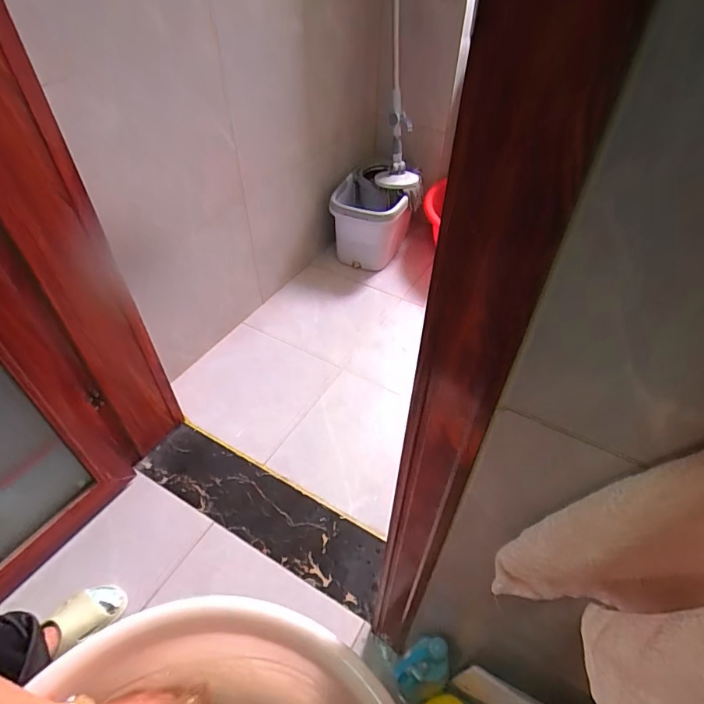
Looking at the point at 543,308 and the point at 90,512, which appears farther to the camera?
the point at 90,512

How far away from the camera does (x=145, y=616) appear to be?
0.40m

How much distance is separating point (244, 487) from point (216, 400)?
286 millimetres

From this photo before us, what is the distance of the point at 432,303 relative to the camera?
299mm

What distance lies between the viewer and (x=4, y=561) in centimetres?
90.6

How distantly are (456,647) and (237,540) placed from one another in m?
0.51

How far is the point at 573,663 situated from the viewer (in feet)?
1.69

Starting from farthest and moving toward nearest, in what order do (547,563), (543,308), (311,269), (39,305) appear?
(311,269)
(39,305)
(547,563)
(543,308)

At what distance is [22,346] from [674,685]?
2.880 ft

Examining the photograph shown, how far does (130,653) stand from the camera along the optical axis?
401mm

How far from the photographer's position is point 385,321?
56.88 inches

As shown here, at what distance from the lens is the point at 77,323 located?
85.4 cm

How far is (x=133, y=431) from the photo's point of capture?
42.07 inches

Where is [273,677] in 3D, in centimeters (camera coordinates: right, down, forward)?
(-7.5, 31.0, 43.7)

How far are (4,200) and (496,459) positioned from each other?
76.0cm

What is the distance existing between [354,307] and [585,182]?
127.9cm

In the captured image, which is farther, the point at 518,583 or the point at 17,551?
the point at 17,551

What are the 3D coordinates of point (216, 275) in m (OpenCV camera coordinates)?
(-0.391, -0.221, 1.320)

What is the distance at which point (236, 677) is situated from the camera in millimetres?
440

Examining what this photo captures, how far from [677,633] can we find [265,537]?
0.86m

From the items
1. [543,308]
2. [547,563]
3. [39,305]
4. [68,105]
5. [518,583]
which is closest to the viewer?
[543,308]

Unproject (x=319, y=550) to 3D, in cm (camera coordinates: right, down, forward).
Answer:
(-7.0, 42.7, 98.7)

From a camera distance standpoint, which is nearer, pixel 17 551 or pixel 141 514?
pixel 17 551
